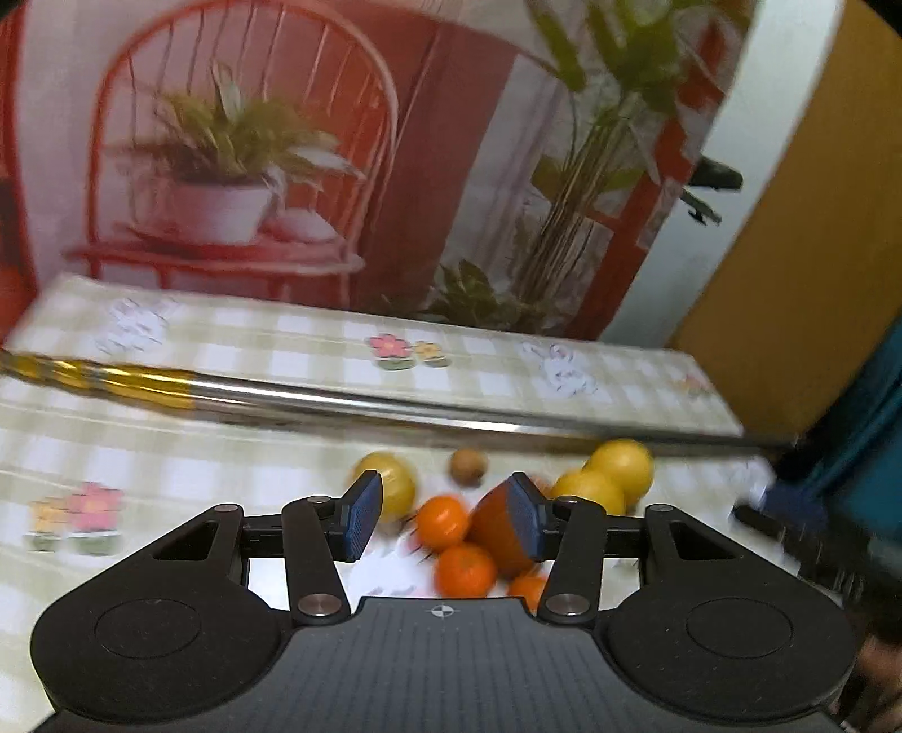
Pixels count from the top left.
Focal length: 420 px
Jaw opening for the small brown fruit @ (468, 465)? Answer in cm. 3.0cm
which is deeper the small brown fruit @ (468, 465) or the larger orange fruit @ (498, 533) The small brown fruit
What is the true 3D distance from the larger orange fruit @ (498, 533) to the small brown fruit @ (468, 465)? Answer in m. 0.066m
